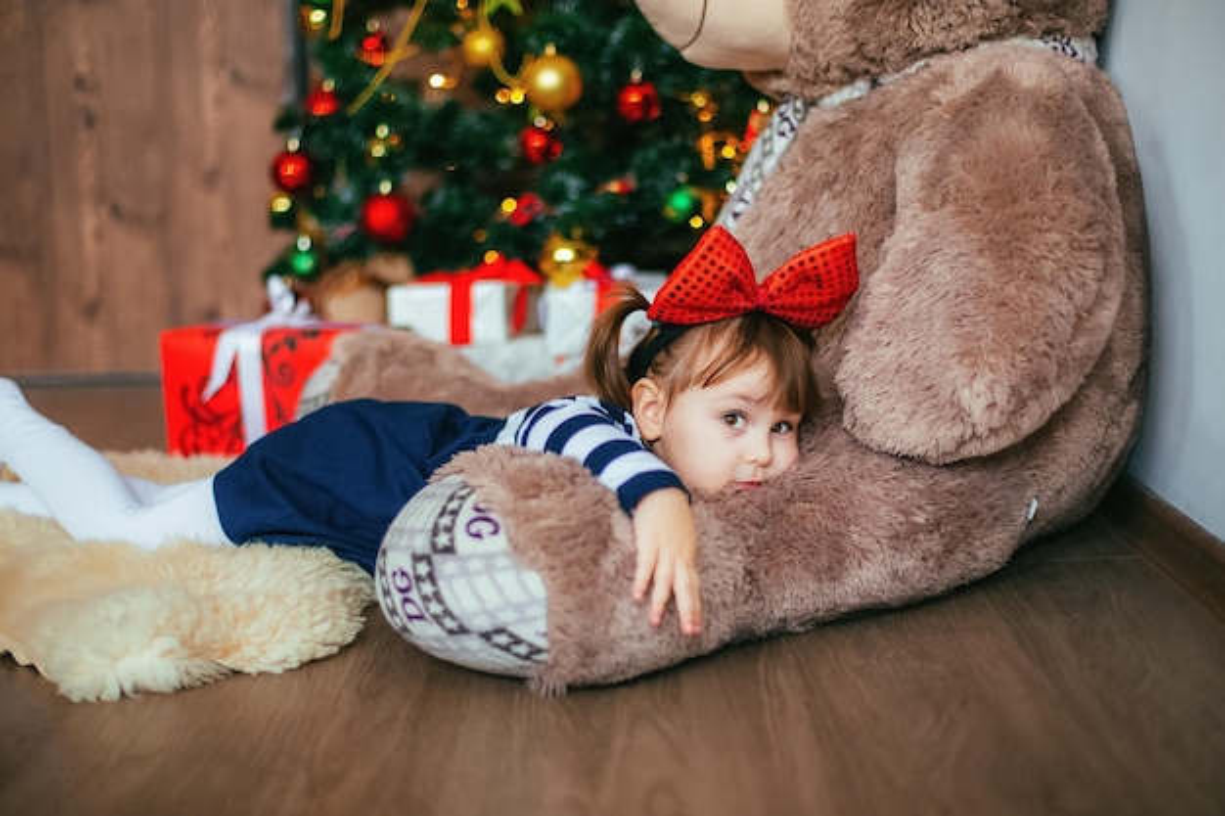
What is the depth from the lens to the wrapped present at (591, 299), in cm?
202.3
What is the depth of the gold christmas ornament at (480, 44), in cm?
232.0
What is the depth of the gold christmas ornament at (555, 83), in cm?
223.8
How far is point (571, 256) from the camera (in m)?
2.279
